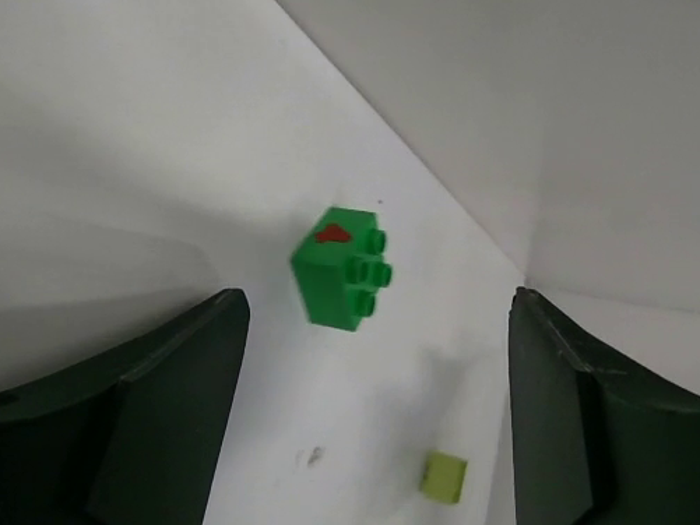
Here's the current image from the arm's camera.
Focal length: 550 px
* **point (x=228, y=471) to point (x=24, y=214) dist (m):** 0.104
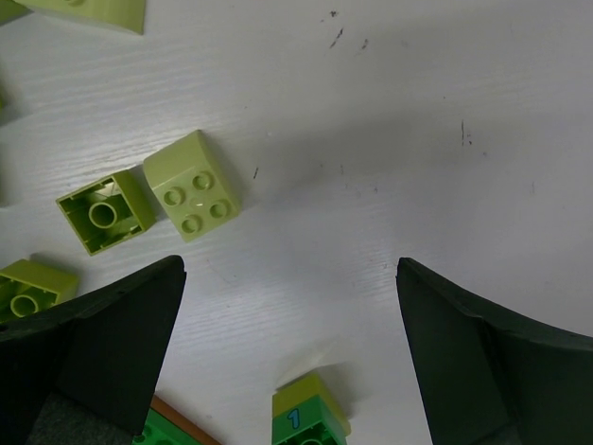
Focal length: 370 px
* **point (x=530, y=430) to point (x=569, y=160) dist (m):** 0.199
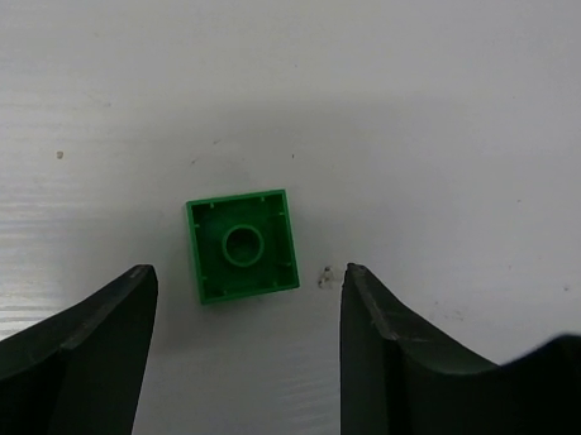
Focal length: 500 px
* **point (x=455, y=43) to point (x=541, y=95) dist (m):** 0.044
